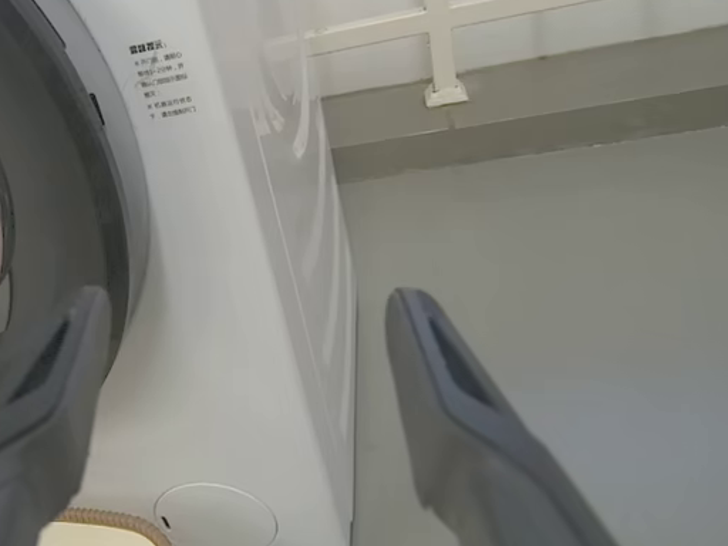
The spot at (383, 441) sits 0.72 meters from the camera.
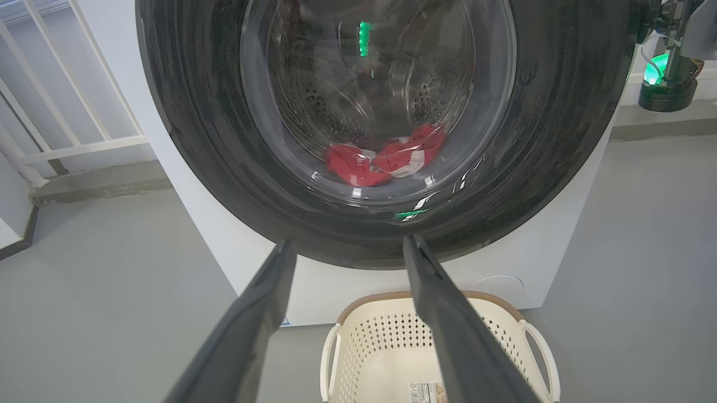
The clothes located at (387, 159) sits 0.41 meters from the camera.
